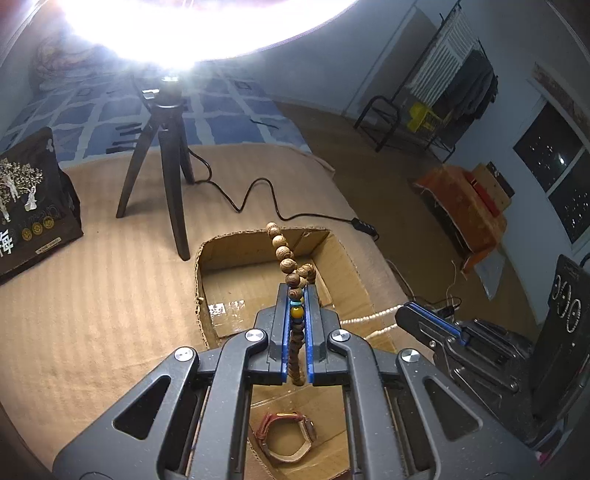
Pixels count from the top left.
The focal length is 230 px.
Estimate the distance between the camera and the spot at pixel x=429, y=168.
2002 mm
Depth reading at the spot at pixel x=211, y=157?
377 mm
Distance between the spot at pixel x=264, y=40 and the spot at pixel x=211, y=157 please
279 mm
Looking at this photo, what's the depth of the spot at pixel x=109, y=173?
266 mm
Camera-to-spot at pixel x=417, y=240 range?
1106 mm
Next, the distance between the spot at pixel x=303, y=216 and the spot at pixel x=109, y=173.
341 mm
